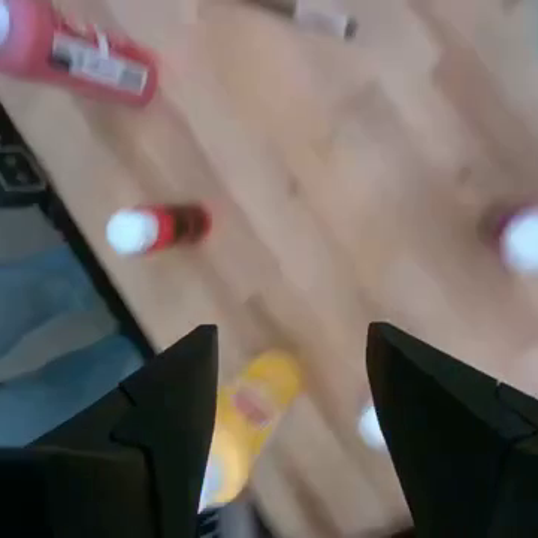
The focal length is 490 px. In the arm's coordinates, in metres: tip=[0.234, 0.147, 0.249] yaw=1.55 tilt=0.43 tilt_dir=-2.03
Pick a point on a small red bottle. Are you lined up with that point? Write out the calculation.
Small red bottle: at (160, 229)
Going straight down, the gripper lands at: (412, 231)
Gap right in the picture ≈ -0.154 m
Gap up in the picture ≈ 0.004 m
Picture right, in the arm's axes = (cos(yaw), sin(yaw)) = (cos(1.55), sin(1.55)) = (0.021, 1.000)
Picture up, in the arm's axes = (-sin(yaw), cos(yaw)) = (-1.000, 0.021)
Move = gap right × picture right + gap up × picture up = -0.154 × (0.021, 1.000) + 0.004 × (-1.000, 0.021) = (-0.007, -0.154) m
Target = tip + move = (0.234, 0.147) + (-0.007, -0.154) = (0.227, -0.007) m
Distance to move = √((-0.007)² + (-0.154)²) = 0.154 m
Lined up (within 0.02 m)? 0.154 ≥ 0.02, so no
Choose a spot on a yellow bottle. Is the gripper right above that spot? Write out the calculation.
Yellow bottle: at (247, 411)
Going straight down, the gripper lands at: (412, 231)
Gap right in the picture ≈ -0.083 m
Gap up in the picture ≈ -0.105 m
Picture right, in the arm's axes = (cos(yaw), sin(yaw)) = (cos(1.55), sin(1.55)) = (0.021, 1.000)
Picture up, in the arm's axes = (-sin(yaw), cos(yaw)) = (-1.000, 0.021)
Move = gap right × picture right + gap up × picture up = -0.083 × (0.021, 1.000) + (-0.105) × (-1.000, 0.021) = (0.103, -0.085) m
Target = tip + move = (0.234, 0.147) + (0.103, -0.085) = (0.337, 0.062) m
Distance to move = √(0.103² + (-0.085)²) = 0.134 m
Lined up (within 0.02 m)? 0.134 ≥ 0.02, so no
